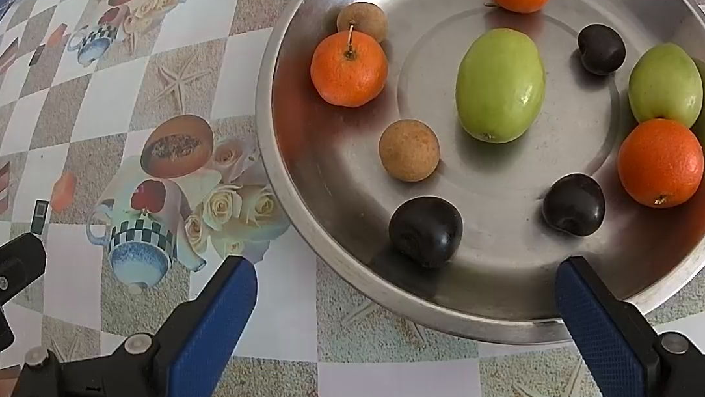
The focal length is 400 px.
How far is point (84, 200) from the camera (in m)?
0.190
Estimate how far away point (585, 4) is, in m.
0.207
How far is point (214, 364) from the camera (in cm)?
7.8
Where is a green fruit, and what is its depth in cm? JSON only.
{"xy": [500, 81], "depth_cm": 15.2}
